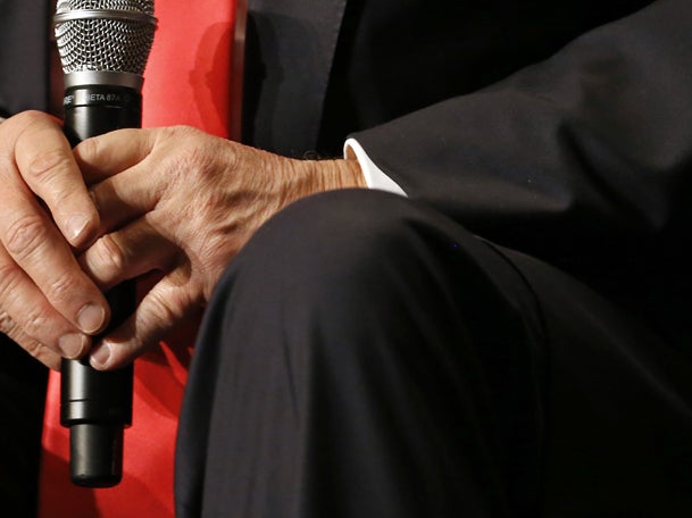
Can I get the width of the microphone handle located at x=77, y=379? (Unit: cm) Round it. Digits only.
4
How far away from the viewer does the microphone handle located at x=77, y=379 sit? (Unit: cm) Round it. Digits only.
102
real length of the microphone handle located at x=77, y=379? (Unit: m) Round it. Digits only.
0.20
